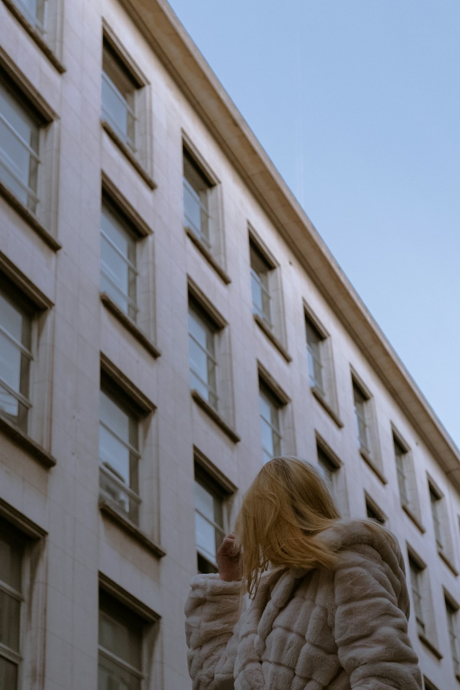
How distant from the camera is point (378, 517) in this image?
98.0 ft

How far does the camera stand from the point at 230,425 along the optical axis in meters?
21.9

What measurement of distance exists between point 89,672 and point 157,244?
9014mm

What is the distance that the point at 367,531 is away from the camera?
445 cm

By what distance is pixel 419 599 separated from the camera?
31867mm

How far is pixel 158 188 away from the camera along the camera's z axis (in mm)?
22308

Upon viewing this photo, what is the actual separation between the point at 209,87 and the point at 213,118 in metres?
0.93

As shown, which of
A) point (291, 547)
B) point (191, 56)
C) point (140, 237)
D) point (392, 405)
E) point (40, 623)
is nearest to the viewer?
point (291, 547)

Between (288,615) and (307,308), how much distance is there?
83.3 ft

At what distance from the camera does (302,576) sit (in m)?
4.56

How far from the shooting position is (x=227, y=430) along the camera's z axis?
70.7 ft

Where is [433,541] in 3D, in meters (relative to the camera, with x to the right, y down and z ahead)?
(5.99, 5.78, 34.50)

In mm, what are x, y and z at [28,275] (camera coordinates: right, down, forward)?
(-2789, -961, 16220)

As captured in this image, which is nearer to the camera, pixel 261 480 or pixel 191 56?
pixel 261 480

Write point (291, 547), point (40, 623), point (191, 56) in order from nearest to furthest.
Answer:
point (291, 547), point (40, 623), point (191, 56)

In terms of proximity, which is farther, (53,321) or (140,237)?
(140,237)

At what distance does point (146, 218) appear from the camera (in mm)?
21216

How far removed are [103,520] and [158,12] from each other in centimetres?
1219

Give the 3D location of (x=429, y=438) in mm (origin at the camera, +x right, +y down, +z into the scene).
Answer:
(6293, 2965, 37030)

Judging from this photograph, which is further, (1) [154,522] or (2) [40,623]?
(1) [154,522]

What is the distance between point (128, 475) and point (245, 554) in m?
13.4

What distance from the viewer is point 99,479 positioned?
646 inches

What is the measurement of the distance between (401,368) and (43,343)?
1973 centimetres
